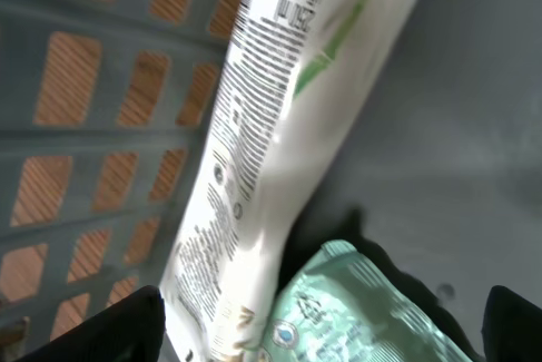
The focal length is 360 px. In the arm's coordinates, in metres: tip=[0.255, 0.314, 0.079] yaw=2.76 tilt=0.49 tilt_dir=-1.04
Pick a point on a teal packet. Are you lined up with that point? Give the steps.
Teal packet: at (347, 330)
Going straight down, the gripper lands at: (370, 242)
Offset right in the image ≈ -0.004 m
Offset up in the image ≈ -0.028 m
Image right, in the arm's axes = (cos(yaw), sin(yaw)) = (cos(2.76), sin(2.76)) = (-0.928, 0.372)
Image up, in the arm's axes = (-sin(yaw), cos(yaw)) = (-0.372, -0.928)
Move = offset right × image right + offset up × image up = -0.004 × (-0.928, 0.372) + (-0.028) × (-0.372, -0.928) = (0.014, 0.024) m
Target = tip + move = (0.255, 0.314) + (0.014, 0.024) = (0.269, 0.338) m
Length of the move = √(0.014² + 0.024²) = 0.028 m
Lined up (within 0.02 m)? 0.028 ≥ 0.02, so no
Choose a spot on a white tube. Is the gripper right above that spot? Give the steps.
White tube: at (318, 26)
Going straight down, the gripper lands at: (370, 242)
Offset right in the image ≈ -0.003 m
Offset up in the image ≈ 0.072 m
Image right, in the arm's axes = (cos(yaw), sin(yaw)) = (cos(2.76), sin(2.76)) = (-0.928, 0.372)
Image up, in the arm's axes = (-sin(yaw), cos(yaw)) = (-0.372, -0.928)
Move = offset right × image right + offset up × image up = -0.003 × (-0.928, 0.372) + 0.072 × (-0.372, -0.928) = (-0.024, -0.068) m
Target = tip + move = (0.255, 0.314) + (-0.024, -0.068) = (0.231, 0.246) m
Length of the move = √((-0.024)² + (-0.068)²) = 0.072 m
Lined up (within 0.02 m)? 0.072 ≥ 0.02, so no
